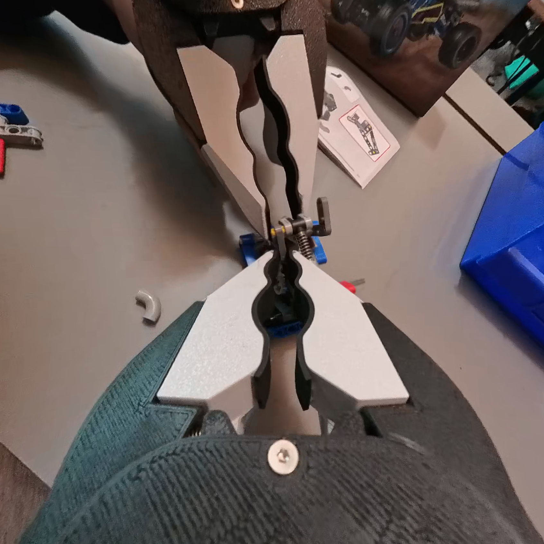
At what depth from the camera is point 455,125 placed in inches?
14.58

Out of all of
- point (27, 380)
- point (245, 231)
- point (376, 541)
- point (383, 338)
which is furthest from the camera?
point (245, 231)

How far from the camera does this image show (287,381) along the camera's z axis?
166 mm

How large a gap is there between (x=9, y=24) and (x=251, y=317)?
0.938ft

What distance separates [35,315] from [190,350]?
0.380 feet

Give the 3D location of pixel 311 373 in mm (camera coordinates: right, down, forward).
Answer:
(11, 27, 69)

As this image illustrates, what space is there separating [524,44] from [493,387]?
1615 millimetres

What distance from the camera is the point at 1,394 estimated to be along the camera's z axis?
0.12 m

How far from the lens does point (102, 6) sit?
177mm

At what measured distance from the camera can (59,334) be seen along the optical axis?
0.456 feet

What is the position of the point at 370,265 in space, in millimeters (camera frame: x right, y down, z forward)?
(86, -5, 223)

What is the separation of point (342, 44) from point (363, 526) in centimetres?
44.0

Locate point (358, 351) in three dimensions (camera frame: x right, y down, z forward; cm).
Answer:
(2.5, 2.3, 7.4)

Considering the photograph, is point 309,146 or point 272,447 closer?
point 272,447

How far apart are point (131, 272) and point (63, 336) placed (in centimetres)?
4.6

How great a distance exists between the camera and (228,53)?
14.6 cm

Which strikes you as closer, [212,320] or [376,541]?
[376,541]

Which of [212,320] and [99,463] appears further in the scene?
[212,320]

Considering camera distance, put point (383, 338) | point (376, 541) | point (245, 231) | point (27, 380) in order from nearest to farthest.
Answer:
point (376, 541) → point (383, 338) → point (27, 380) → point (245, 231)

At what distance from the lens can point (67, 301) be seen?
0.478ft

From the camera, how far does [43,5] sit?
186 mm

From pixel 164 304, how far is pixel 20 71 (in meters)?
0.19

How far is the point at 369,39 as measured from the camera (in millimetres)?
310
